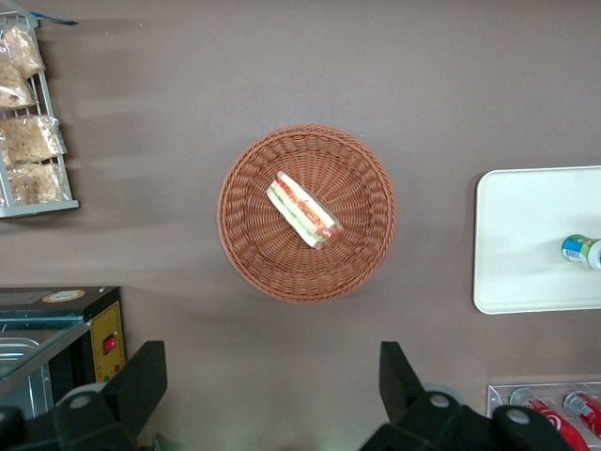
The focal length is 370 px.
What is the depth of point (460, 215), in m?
0.627
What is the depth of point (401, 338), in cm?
69.0
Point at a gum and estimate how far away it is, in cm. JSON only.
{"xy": [580, 251], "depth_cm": 58.2}
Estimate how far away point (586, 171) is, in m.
0.614
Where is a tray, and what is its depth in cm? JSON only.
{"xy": [526, 235], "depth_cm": 63.2}
